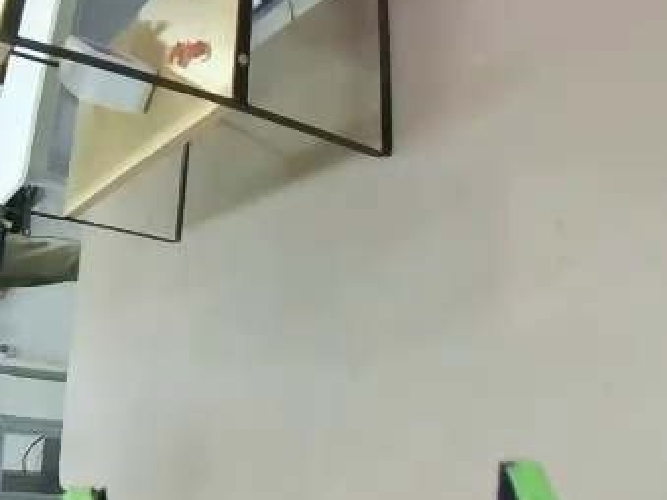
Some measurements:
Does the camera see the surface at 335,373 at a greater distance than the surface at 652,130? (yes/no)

Yes

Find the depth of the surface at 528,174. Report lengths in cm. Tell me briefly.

Close to 50.6 centimeters.

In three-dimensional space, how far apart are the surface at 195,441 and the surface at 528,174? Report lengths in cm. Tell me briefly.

Straight line: 54.4 centimeters.

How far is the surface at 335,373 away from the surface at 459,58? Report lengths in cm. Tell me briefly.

I get 29.9 centimeters.

